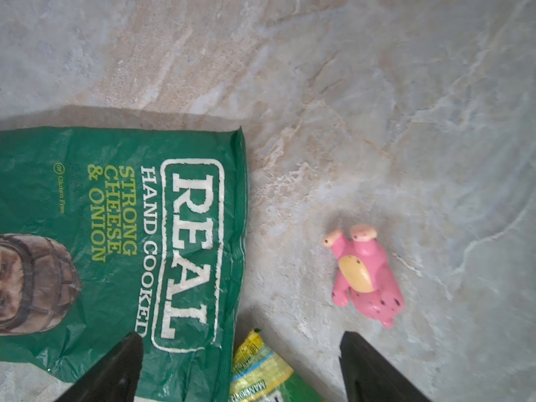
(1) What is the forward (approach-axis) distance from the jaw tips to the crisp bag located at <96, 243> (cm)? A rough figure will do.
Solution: 9 centimetres more.
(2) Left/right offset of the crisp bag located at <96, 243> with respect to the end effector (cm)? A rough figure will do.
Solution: Maybe 12 centimetres to the left.
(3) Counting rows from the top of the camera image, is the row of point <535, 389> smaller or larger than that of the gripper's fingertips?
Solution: The row number is larger for point <535, 389>.
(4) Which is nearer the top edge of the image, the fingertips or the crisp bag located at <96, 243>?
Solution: The crisp bag located at <96, 243> is nearer the top of the image than the fingertips.
